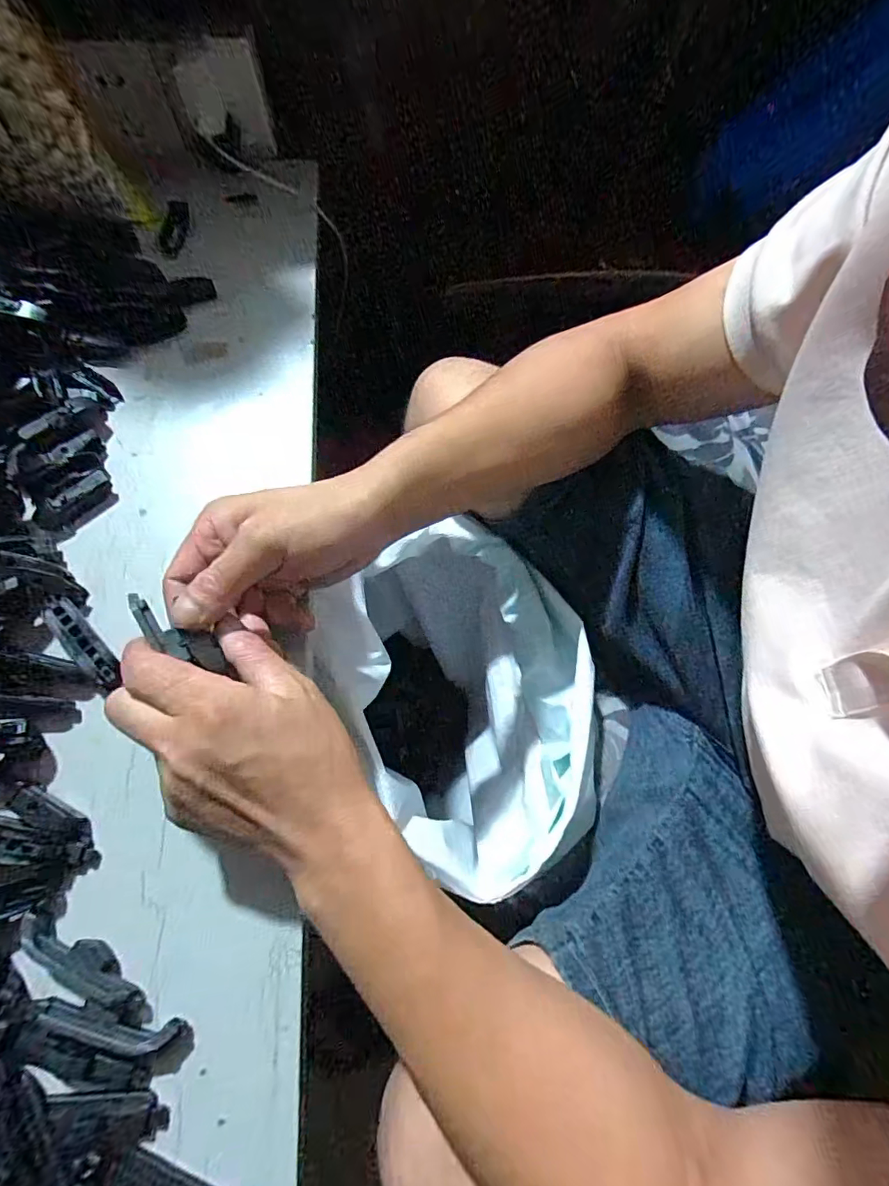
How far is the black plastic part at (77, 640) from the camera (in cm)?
31.6
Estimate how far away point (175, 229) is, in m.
0.46
